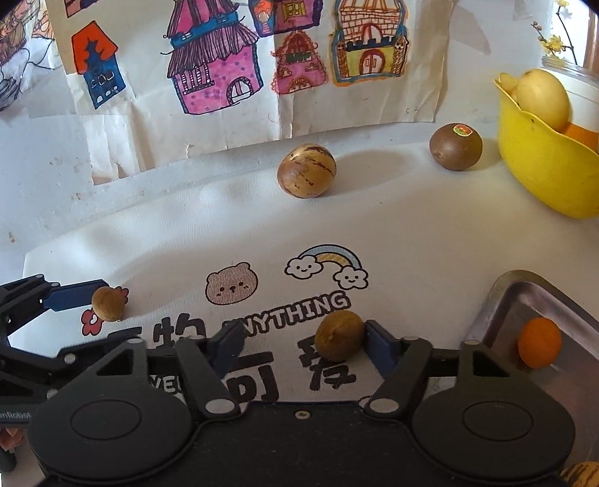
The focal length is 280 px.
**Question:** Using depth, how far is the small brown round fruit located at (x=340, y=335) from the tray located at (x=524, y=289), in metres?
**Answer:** 0.15

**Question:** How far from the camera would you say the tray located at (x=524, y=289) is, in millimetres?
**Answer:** 159

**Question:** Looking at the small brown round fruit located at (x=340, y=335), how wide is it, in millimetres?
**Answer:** 26

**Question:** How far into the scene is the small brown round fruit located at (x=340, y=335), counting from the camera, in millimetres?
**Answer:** 144

